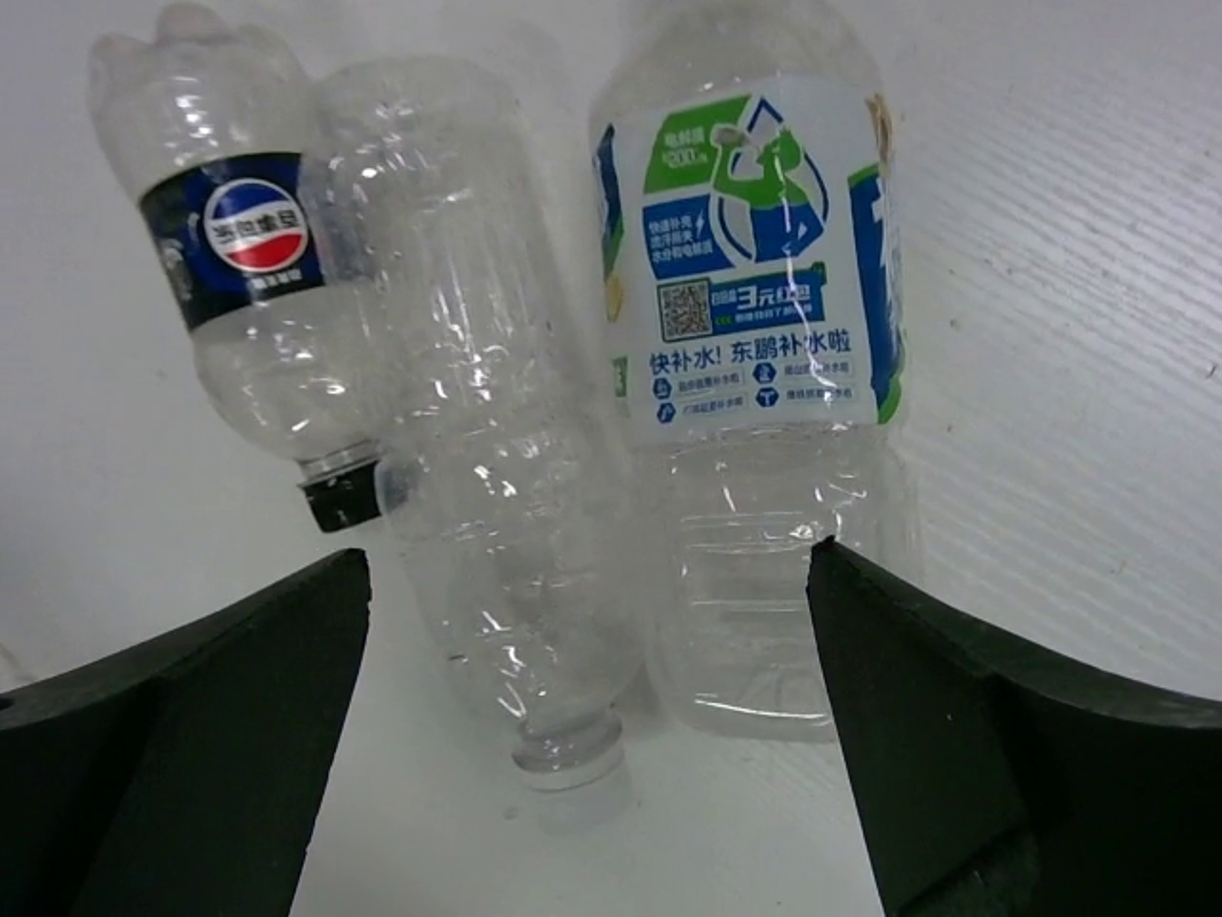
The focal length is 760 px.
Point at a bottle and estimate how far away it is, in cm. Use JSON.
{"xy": [739, 132], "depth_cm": 14.7}
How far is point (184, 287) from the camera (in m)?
0.218
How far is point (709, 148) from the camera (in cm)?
14.9
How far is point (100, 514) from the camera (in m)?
0.318
